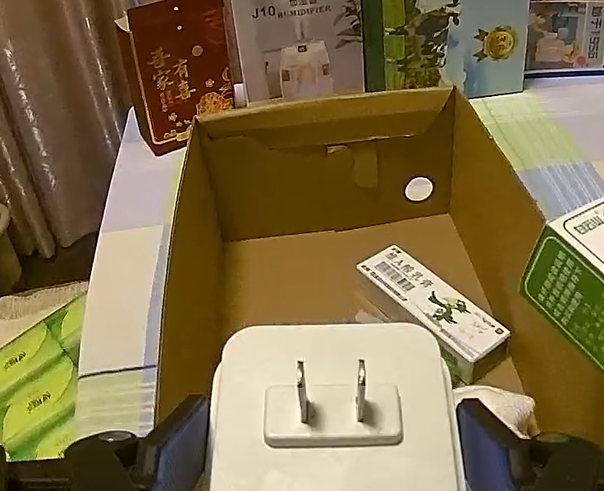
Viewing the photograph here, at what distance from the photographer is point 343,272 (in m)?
0.50

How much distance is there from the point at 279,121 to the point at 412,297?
0.17 metres

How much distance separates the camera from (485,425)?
0.12 metres

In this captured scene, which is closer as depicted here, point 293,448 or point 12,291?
point 293,448

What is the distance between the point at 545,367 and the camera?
34.8cm

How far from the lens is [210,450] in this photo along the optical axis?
129 mm

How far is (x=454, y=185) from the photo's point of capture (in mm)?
510

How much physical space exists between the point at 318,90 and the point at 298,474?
58.9 cm

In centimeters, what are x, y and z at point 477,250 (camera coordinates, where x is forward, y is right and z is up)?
(47.5, 13.9, -0.3)

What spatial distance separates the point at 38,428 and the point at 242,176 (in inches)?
14.87

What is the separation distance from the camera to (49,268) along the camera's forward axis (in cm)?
173.5

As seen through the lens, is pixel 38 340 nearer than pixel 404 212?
No

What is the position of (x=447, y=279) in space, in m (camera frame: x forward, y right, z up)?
(0.482, 0.117, -0.027)

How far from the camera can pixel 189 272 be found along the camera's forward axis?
38.6 centimetres

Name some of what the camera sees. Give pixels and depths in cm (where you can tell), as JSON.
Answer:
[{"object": "white plug adapter", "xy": [333, 447], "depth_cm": 12.7}, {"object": "open cardboard box", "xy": [515, 263]}, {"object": "humidifier box", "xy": [295, 24], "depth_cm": 61.3}, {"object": "small white-and-green carton", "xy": [434, 311], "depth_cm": 42.2}, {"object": "red packet", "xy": [180, 77], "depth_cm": 63.6}]

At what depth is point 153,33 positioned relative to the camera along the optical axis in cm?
59.6

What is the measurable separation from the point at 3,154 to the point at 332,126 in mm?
1374

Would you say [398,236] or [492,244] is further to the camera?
[398,236]
